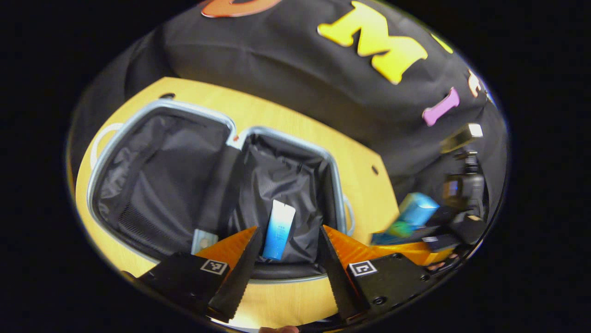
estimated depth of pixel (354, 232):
13.5 inches
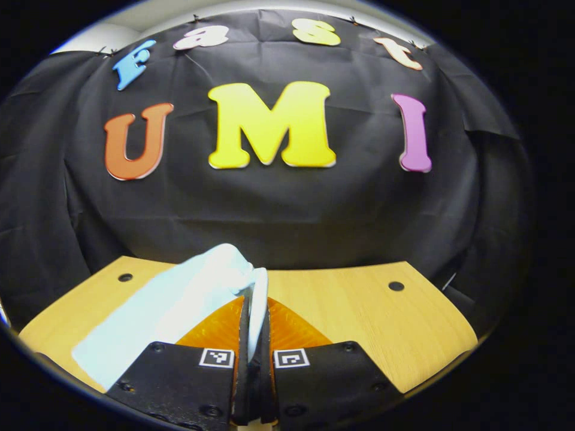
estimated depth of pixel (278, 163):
19.3 inches
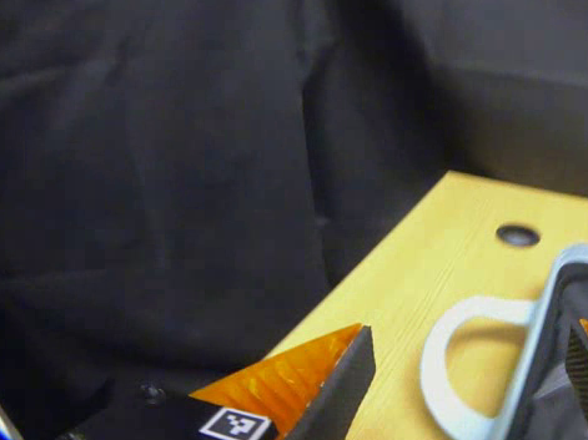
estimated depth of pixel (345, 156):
24.6 inches
